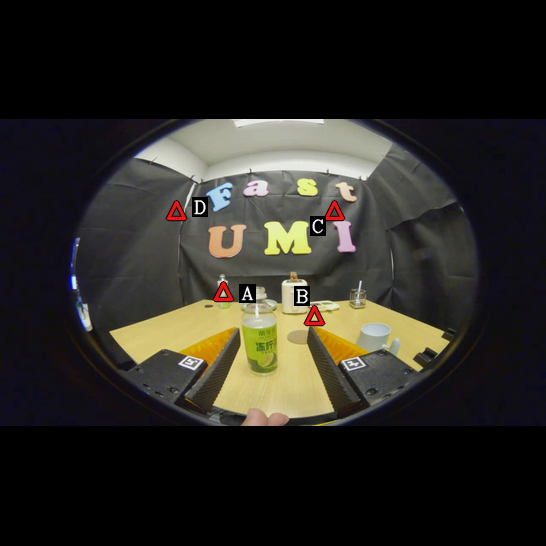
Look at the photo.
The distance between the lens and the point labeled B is fifty-six centimetres.
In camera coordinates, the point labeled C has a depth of ninety-four centimetres.
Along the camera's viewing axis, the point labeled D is seventy-five centimetres out.
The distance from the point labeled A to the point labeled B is forty-eight centimetres.
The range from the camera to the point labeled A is sixty-nine centimetres.
